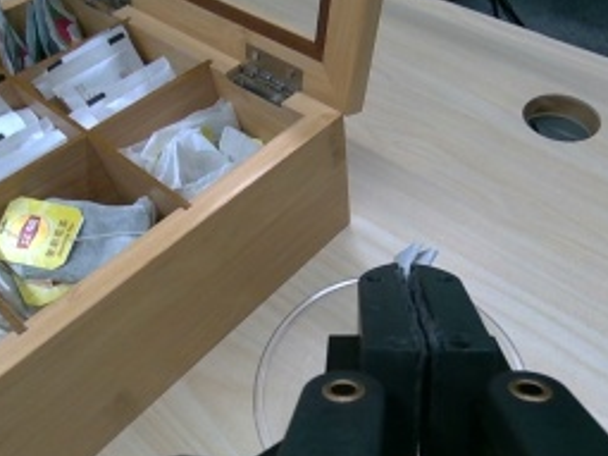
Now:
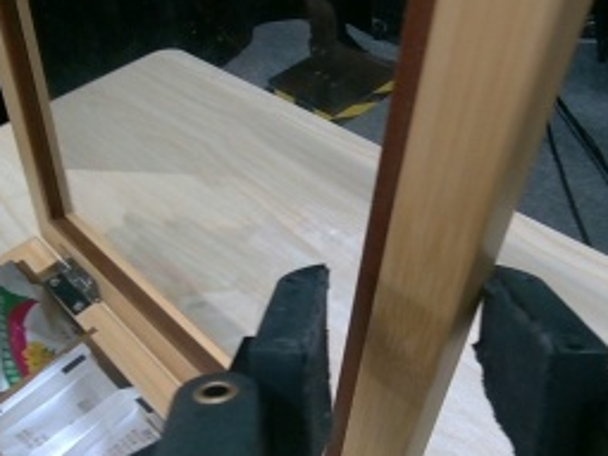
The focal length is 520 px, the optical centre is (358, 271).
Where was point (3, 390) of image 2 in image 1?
[62, 49]
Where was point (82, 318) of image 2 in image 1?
[118, 13]
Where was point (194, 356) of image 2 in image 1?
[215, 8]
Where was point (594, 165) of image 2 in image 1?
hidden
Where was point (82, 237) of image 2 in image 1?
out of view
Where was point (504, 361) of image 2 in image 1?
on the gripper
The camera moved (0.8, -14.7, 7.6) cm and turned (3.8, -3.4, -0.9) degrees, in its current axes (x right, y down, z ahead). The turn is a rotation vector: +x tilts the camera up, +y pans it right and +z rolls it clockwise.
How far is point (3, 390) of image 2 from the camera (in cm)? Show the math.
Match in image 1: (62, 49)
Lens distortion: small
With the camera's turn undone = (62, 49) rotated by (-3.8, 3.4, 0.9) degrees = (111, 91)
Shift in y = 91 − 390 = -299 px
Pixels from centre = 91 − 271 = -180 px
Depth = (focal length × move down − pixels from centre × move ahead) ÷ shift = (520 × (-14.7) − (-180) × 7.6) ÷ (-299) = (-7644 − (-1368)) ÷ (-299) = -6276 ÷ (-299) = 21.0 cm
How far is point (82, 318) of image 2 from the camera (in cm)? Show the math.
Match in image 1: (118, 13)
Lens distortion: small
With the camera's turn undone = (118, 13) rotated by (-3.8, 3.4, 0.9) degrees = (164, 57)
Shift in y = 57 − 318 = -261 px
Pixels from centre = 57 − 271 = -214 px
Depth = (focal length × move down − pixels from centre × move ahead) ÷ shift = (520 × (-14.7) − (-214) × 7.6) ÷ (-261) = (-7644 − (-1626.4)) ÷ (-261) = -6017.6 ÷ (-261) = 23.1 cm
